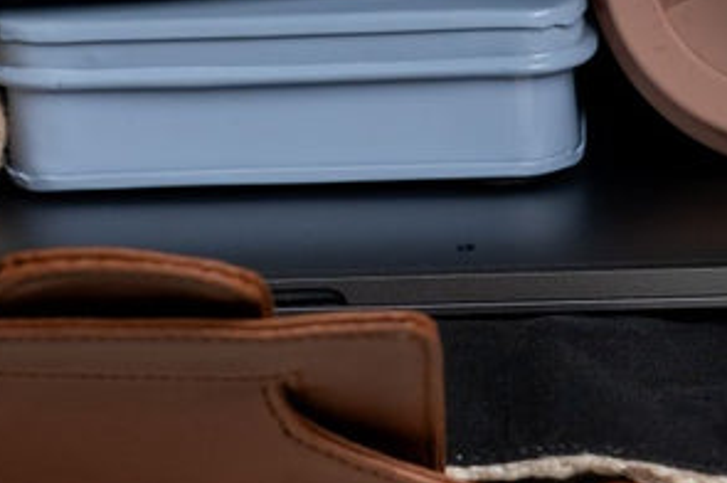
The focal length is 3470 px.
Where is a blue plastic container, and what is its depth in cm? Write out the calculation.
Location: (299, 82)
Edges: (8, 97), (590, 52)
Apparent span = sqrt((590 - 8)**2 + (97 - 52)**2) = 584 px
Real span ~ 12.8 cm
Depth = focal length * real span / apparent span = 3470 * 12.8 / 584 = 76.1 cm
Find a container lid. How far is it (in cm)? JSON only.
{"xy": [319, 13], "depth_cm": 75.5}
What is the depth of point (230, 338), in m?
0.637
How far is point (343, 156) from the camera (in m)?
0.762
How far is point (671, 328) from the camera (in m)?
0.735
